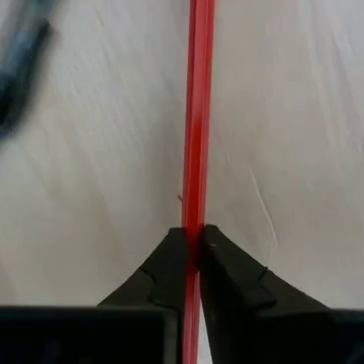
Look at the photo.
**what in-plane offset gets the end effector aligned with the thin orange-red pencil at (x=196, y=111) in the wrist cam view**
0.001 meters right and 0.041 meters up in the gripper's frame.

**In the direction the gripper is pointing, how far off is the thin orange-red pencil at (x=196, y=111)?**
0.018 meters or so.

